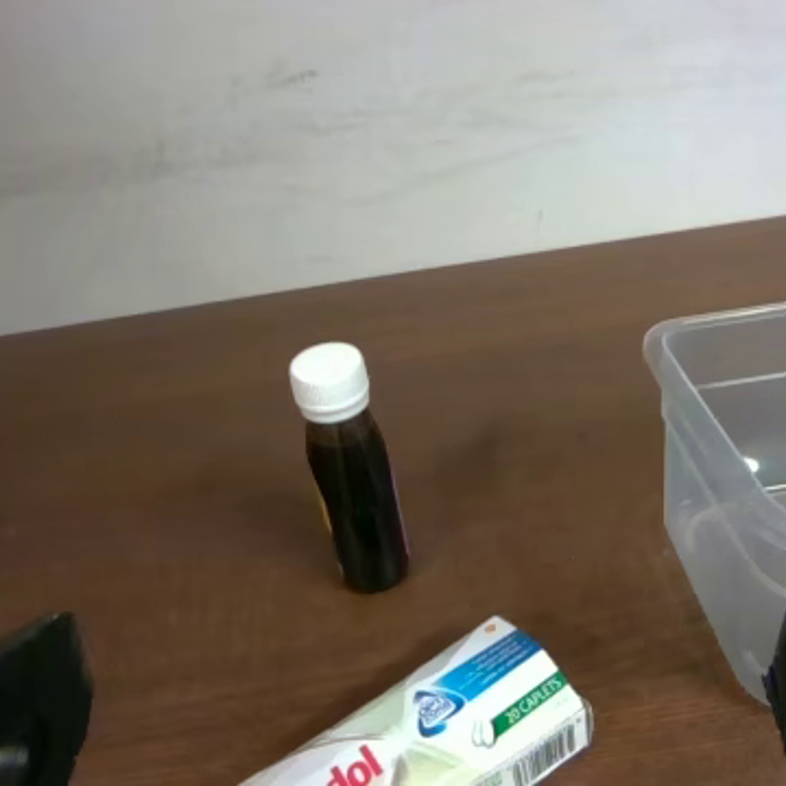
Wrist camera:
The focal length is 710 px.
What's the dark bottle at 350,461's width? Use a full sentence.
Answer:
The dark bottle at 350,461 measures 30 millimeters across.
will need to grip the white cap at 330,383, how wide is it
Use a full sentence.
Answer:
The white cap at 330,383 is roughly 29 millimeters across.
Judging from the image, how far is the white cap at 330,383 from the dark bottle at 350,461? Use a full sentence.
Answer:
The straight-line distance between the white cap at 330,383 and the dark bottle at 350,461 is 36 millimeters.
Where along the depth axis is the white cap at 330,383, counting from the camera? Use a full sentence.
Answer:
The camera is separated from the white cap at 330,383 by 272 millimeters.
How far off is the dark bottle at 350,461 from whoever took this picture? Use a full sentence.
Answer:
Looking through the camera, the dark bottle at 350,461 is about 288 millimeters away.
